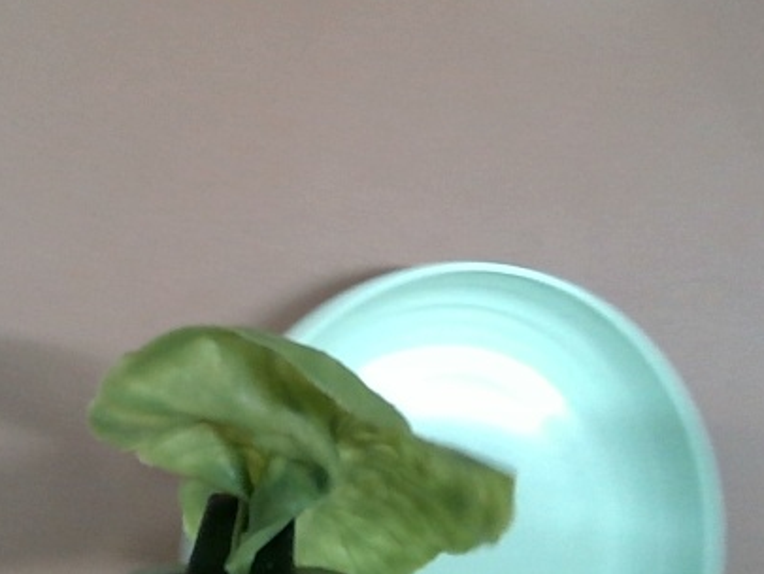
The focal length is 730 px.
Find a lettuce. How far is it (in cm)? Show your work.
Position in the image: (246, 412)
Endpoints: (120, 360), (425, 563)
Size in the image = sqrt((425 - 120)^2 + (563 - 360)^2) = 366 px
Actual size ≈ 7.9 cm
Depth = focal length * actual size / size in the image = 730 * 7.9 / 366 = 15.8 cm
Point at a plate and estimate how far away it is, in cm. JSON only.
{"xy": [514, 369], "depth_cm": 27.5}
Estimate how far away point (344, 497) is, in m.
0.154
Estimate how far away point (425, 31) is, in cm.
29.0
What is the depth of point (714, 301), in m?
0.309
